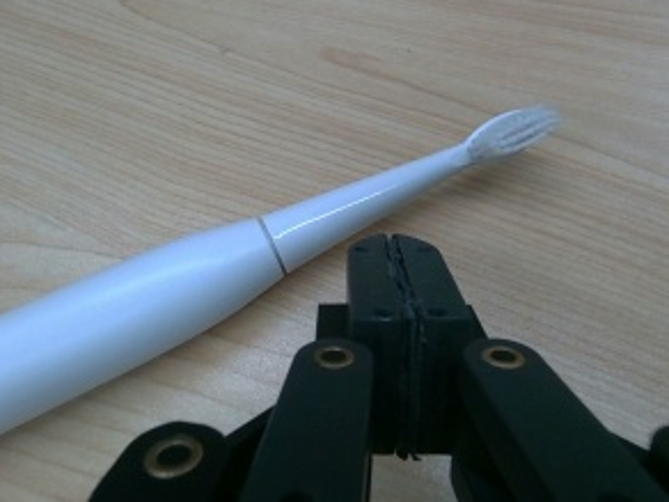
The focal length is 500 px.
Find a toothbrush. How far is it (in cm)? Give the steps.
Location: (147, 289)
Opposite edges: (177, 241), (217, 322)
Span in pixels = √((217 - 177)² + (322 - 241)²) = 90 px
Actual span ≈ 2.2 cm
Depth = focal length × actual span / span in pixels = 500 × 2.2 / 90 = 12.2 cm
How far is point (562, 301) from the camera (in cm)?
12.6
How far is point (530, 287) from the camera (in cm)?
12.8
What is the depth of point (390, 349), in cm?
7.8
